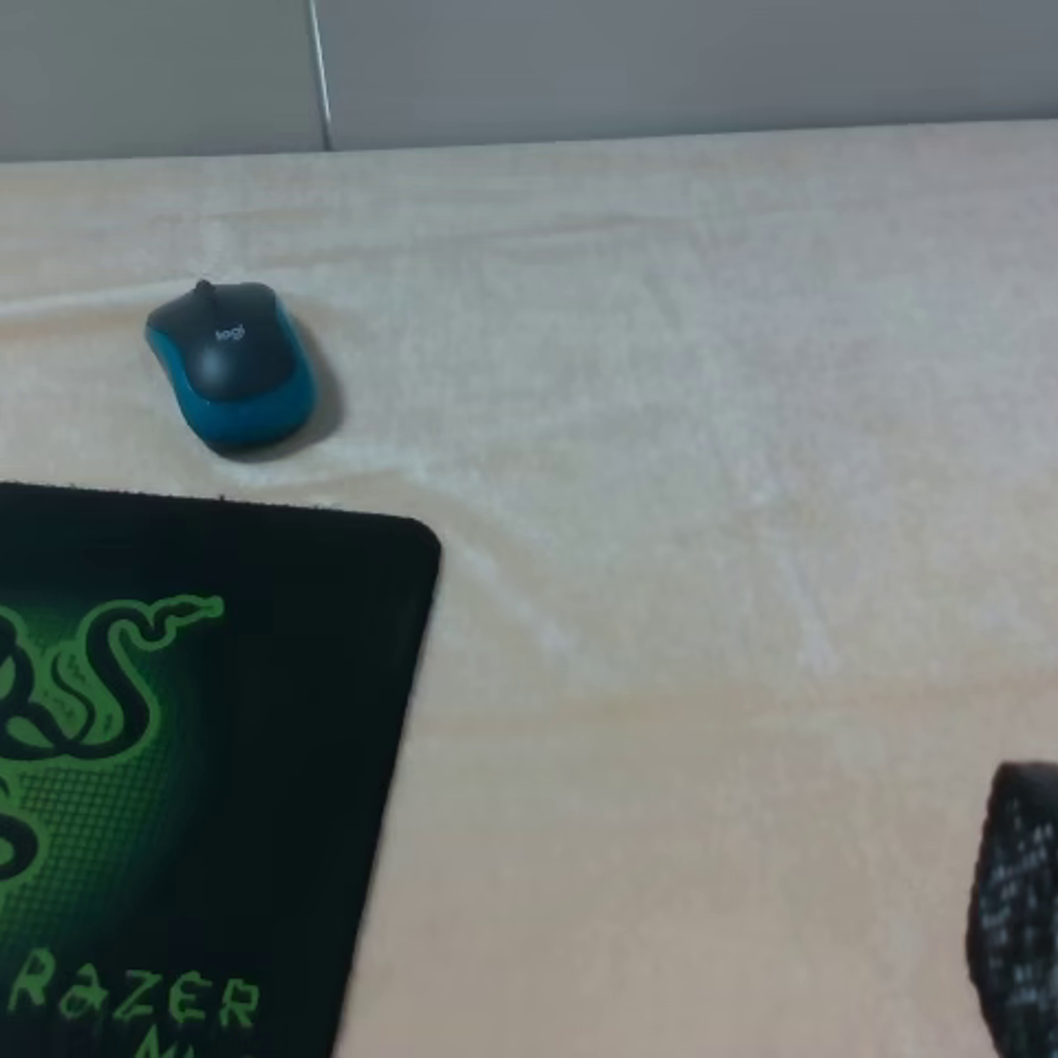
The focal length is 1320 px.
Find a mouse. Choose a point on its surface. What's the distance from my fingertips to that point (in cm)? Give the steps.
Where the fingertips would meet: at (462, 879), depth ≈ 12.0 cm
Mouse: at (230, 351), depth ≈ 50.9 cm
Forward = object depth - fingertip depth = 50.9 - 12.0 = 38.9 cm
Right of the fingertips ≈ -7.4 cm
Down from the fingertips ≈ -10.2 cm
Distance = √(forward² + right² + down²) = √(38.9² + (-7.4)² + (-10.2)²) = 40.9 cm
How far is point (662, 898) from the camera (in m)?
0.395
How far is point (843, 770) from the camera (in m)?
0.419
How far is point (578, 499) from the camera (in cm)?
50.0
